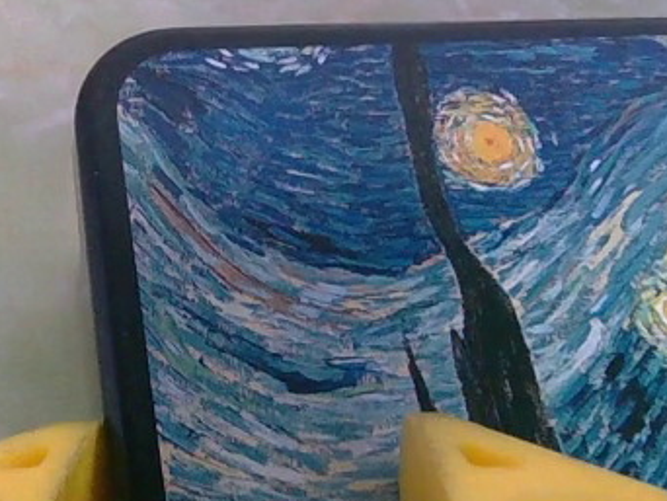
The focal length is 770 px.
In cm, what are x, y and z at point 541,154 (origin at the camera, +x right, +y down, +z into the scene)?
(3.1, -1.5, 12.0)

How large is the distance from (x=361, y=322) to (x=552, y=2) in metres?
0.184

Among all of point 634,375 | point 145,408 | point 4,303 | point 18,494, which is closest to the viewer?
point 18,494

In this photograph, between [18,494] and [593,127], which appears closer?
[18,494]

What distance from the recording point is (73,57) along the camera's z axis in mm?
189

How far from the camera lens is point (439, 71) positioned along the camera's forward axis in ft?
0.386

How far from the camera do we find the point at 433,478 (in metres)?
0.085

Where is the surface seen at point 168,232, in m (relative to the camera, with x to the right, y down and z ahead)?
(-0.021, -0.002, 0.099)

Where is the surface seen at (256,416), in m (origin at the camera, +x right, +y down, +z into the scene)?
(-0.010, 0.020, 0.096)

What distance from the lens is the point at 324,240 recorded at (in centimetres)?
10.5

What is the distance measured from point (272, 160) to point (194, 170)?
1.1cm

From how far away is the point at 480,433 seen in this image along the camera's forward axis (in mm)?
90

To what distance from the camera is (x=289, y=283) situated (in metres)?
0.102

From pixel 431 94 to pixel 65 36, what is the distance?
11.7cm

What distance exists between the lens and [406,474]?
100 mm

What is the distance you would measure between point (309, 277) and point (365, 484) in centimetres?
2.6

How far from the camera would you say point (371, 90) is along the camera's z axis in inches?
4.44

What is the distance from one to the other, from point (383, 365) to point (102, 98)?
52mm

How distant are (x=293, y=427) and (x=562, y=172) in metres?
0.057

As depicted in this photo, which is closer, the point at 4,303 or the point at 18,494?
the point at 18,494

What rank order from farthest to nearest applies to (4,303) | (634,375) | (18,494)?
1. (4,303)
2. (634,375)
3. (18,494)

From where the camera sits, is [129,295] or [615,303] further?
[615,303]

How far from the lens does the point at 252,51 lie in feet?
0.360
